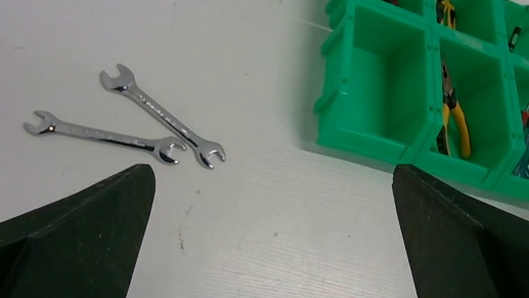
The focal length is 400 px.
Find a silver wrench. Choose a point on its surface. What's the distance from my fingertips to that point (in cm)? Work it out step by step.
Where the fingertips would meet: pixel (272, 172), depth ≈ 14.9 cm
Silver wrench: pixel (161, 149), depth ≈ 40.4 cm
Forward = object depth − fingertip depth = 40.4 − 14.9 = 25.5 cm
Right of the fingertips ≈ -12.3 cm
Down from the fingertips ≈ 0.4 cm
Distance = √(forward² + right² + down²) = √(25.5² + (-12.3)² + 0.4²) = 28.3 cm
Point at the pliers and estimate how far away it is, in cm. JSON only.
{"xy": [450, 102], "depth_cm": 51.6}
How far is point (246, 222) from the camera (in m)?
0.409
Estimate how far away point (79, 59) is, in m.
0.414
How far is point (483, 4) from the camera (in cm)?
59.3
